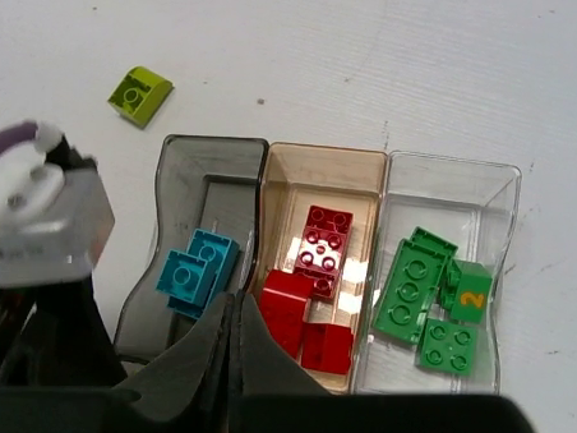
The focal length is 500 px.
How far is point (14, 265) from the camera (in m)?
0.187
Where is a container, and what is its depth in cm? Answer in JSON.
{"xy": [458, 198], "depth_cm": 35.9}
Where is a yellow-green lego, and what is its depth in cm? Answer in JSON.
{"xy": [142, 92], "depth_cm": 43.8}
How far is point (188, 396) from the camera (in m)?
0.075
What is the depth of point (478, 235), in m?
0.356
